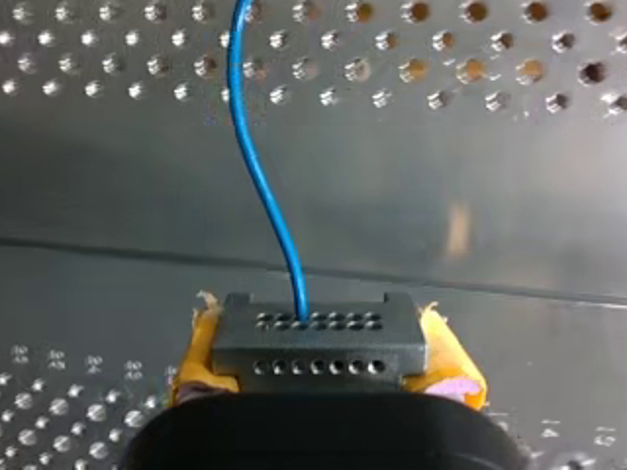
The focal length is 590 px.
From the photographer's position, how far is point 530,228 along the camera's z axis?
0.22 m

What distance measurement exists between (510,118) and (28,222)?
209 mm

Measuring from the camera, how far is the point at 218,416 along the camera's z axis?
8.0 cm

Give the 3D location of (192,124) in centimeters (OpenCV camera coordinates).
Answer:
(-4.9, -4.5, 23.9)

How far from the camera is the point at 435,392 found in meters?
0.11

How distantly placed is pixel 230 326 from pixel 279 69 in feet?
0.45

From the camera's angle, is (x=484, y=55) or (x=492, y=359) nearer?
(x=484, y=55)

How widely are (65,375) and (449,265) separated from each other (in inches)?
7.31

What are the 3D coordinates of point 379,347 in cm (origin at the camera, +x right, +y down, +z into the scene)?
(1.2, 2.1, 11.0)

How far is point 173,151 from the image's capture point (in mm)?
243

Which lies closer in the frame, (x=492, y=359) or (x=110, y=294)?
(x=492, y=359)

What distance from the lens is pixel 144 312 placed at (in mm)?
262

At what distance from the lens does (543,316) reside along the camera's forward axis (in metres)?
0.22

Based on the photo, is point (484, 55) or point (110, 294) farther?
point (110, 294)

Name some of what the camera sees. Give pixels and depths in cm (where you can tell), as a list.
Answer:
- blue cable (257, 167)
- connector (318, 339): 11.2 cm

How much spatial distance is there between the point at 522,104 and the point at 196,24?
0.411ft

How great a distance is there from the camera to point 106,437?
280mm

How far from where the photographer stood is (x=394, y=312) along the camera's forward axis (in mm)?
122
